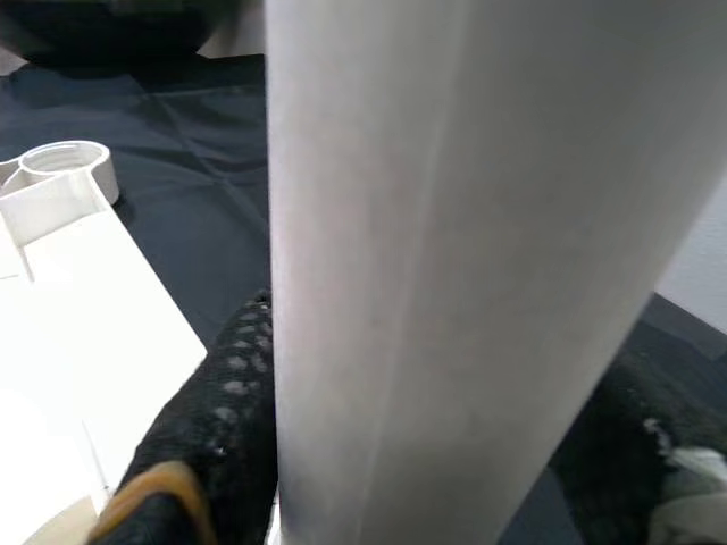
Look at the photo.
Using depth, how far is the spot at pixel x=357, y=185 from the spot at pixel x=554, y=223?
Answer:
0.019 m
Can you measure the spot at pixel x=470, y=94 to the spot at pixel x=198, y=380?
Answer:
0.050 m
i need the depth for the spot at pixel x=353, y=179
Answer:
0.045 m
I'd like the distance from the camera to the spot at pixel x=470, y=94.
Answer:
0.039 m
I'm checking: the spot at pixel x=357, y=185 further than 0.02 m from the camera? Return a boolean.
Answer:
True
is the spot at pixel x=554, y=223 closer than 0.02 m to the camera
Return a boolean.
Answer:
False
So how far away from us is the spot at pixel x=198, y=380 in this picture?
Answer:
0.062 m
Could you estimate how far the spot at pixel x=659, y=265 is from the camera?
Answer:
0.049 m
